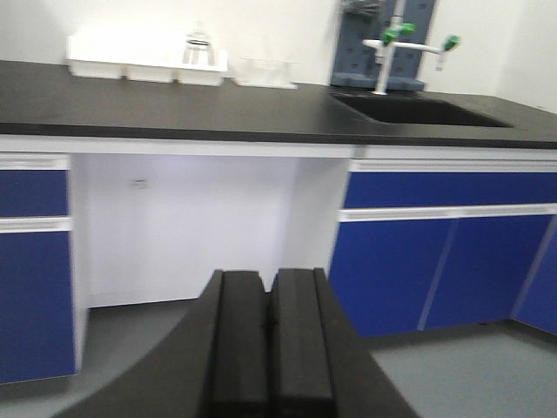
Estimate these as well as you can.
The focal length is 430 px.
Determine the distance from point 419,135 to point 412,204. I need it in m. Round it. 0.2 m
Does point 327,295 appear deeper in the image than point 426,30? no
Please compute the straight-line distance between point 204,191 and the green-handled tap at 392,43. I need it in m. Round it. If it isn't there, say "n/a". 0.8 m
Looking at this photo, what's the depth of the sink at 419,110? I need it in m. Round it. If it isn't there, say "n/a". 1.7 m
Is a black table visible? yes
